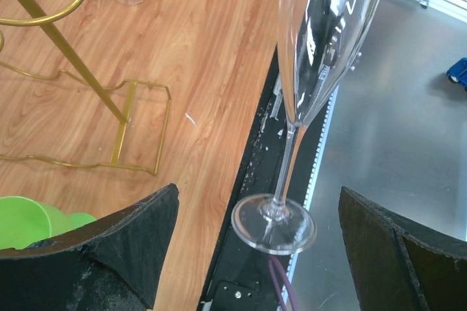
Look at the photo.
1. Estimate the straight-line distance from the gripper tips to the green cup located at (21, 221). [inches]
13.5
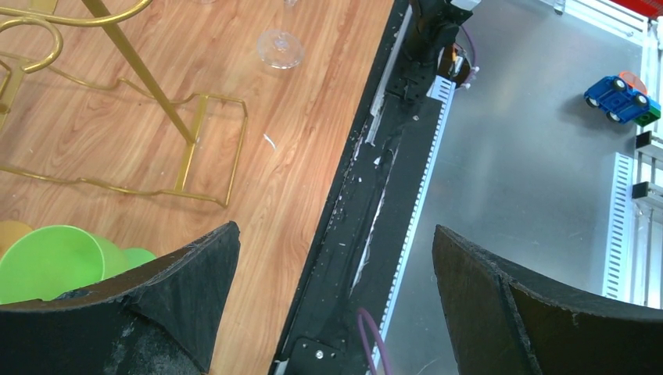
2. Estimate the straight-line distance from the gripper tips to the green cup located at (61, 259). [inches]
13.3
